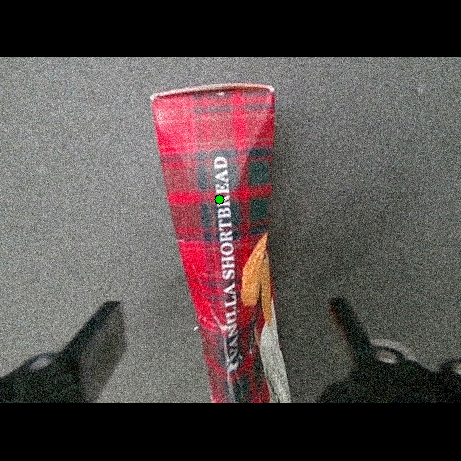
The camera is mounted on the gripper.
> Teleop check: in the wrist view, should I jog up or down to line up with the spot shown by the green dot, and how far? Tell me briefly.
About 0.06m up.
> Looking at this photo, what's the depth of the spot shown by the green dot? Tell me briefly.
0.12m or so.
